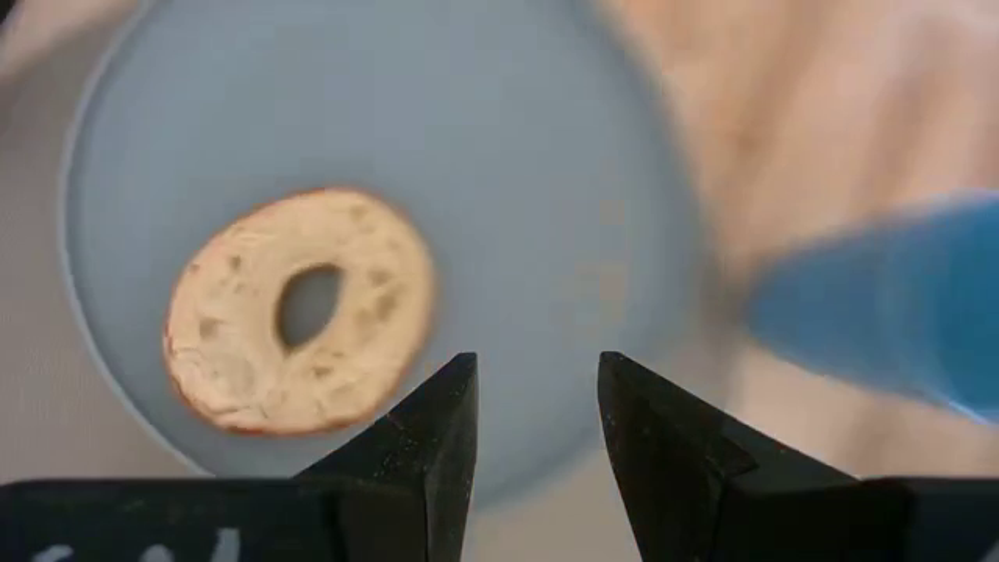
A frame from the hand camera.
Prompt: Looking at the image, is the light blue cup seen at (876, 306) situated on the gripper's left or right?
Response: Right

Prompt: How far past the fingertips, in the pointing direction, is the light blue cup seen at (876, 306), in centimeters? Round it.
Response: 7 cm

